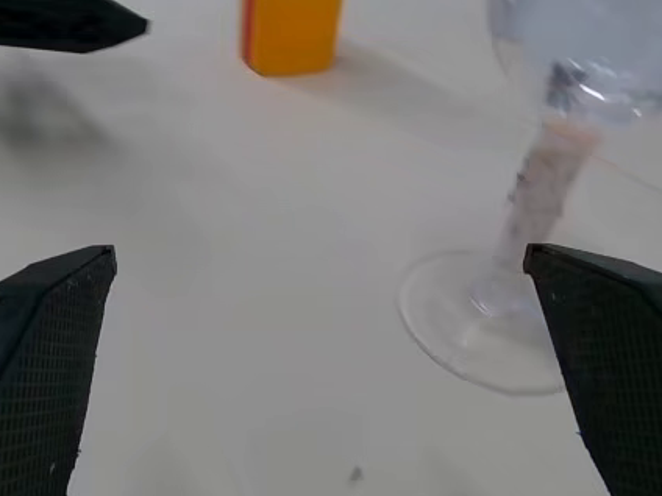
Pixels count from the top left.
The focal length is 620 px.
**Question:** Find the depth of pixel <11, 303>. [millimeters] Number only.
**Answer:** 71

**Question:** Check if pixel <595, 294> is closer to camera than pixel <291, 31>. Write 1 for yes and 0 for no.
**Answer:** 1

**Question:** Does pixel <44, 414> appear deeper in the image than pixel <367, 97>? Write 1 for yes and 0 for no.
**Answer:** 0

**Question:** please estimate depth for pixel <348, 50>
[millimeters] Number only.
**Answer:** 400

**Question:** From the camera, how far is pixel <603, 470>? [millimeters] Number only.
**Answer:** 88

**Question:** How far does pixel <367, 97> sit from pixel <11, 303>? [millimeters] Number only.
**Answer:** 299

